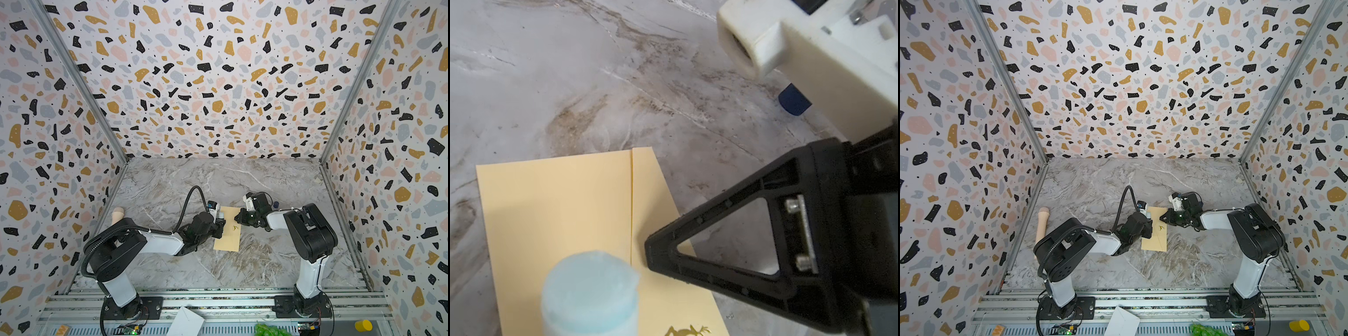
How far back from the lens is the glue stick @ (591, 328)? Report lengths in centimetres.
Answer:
5.5 cm
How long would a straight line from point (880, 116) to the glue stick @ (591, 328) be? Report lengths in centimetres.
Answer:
12.7 cm
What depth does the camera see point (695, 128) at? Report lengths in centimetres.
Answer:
23.4 cm
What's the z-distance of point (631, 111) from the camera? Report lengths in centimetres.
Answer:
21.1 cm
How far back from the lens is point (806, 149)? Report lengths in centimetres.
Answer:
12.7 cm
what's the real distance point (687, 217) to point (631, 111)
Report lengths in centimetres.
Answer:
9.6 cm
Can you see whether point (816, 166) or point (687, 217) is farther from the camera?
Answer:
point (687, 217)
